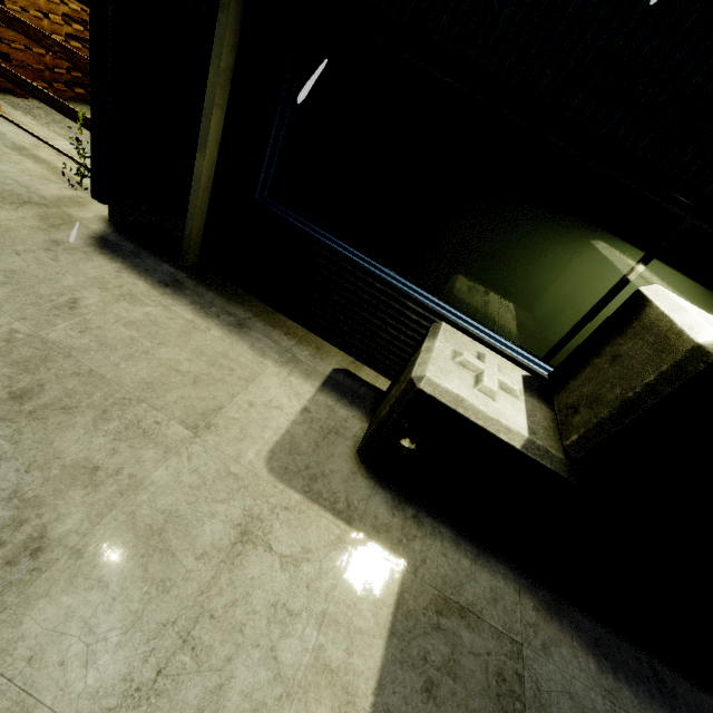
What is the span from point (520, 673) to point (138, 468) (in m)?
2.57

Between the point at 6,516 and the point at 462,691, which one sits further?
the point at 462,691

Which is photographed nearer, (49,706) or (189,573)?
(49,706)

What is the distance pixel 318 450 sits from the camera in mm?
2699

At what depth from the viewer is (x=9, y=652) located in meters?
1.38

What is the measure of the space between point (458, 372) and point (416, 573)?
134 cm

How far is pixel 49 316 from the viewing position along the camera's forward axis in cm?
256

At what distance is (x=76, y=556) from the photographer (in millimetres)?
1672

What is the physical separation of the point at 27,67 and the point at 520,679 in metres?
8.95

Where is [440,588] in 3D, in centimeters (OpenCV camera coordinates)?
(54, 150, 231)

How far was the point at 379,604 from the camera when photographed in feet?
6.82

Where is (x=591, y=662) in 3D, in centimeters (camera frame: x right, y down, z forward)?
(156, 204, 238)

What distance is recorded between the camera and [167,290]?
3314 millimetres

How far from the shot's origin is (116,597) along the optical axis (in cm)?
163

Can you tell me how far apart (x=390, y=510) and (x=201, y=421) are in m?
1.48

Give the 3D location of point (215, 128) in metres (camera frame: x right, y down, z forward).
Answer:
(-1.19, -1.93, 3.02)

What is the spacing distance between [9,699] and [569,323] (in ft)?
12.6

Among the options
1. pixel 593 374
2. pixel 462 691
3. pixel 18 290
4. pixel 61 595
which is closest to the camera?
pixel 61 595

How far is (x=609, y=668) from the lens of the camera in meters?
2.40

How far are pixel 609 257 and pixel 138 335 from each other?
367 centimetres

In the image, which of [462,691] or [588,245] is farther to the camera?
[588,245]

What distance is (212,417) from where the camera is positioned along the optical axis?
2525mm

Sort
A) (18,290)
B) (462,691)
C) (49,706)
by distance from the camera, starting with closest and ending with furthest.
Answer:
(49,706) → (462,691) → (18,290)
